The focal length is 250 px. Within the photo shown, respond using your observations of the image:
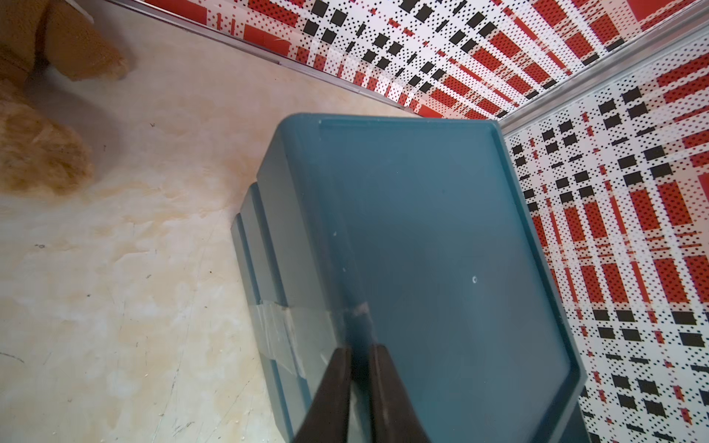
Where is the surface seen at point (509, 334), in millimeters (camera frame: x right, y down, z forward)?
(94, 66, 151)

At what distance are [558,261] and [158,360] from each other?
2.301 feet

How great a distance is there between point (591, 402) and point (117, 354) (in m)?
0.77

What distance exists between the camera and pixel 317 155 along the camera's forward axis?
0.10m

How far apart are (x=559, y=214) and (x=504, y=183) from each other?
1.592ft

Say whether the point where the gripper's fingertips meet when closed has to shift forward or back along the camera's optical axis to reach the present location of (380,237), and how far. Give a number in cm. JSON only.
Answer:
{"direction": "forward", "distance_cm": 1.9}

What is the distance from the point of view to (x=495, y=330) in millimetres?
144

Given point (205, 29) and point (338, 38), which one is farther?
point (338, 38)

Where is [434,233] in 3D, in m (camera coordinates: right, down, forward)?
(0.043, 0.007, 0.135)

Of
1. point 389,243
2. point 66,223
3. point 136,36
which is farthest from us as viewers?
point 136,36

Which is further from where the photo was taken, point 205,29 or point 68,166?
point 205,29

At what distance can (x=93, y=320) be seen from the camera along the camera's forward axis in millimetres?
214

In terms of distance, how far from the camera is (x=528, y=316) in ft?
0.55

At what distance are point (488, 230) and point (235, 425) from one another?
293 millimetres

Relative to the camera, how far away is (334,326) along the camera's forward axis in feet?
0.28

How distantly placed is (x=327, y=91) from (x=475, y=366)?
42.0cm

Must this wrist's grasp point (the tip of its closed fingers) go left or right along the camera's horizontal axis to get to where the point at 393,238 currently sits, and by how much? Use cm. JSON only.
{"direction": "right", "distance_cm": 1.8}

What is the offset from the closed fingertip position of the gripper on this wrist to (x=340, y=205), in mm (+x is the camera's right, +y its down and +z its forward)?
(-7, -56, 11)

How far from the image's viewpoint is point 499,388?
5.30 inches

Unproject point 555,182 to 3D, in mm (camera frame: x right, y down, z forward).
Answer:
(444, -76, 551)

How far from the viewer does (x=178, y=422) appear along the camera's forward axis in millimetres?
228

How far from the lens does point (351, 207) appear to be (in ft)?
0.36

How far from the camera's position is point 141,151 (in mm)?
260

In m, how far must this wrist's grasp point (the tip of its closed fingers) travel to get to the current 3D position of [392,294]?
0.03

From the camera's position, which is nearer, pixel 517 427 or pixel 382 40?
pixel 517 427

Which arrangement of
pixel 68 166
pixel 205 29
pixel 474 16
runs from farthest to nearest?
pixel 474 16, pixel 205 29, pixel 68 166

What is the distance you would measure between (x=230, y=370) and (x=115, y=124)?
0.867 ft
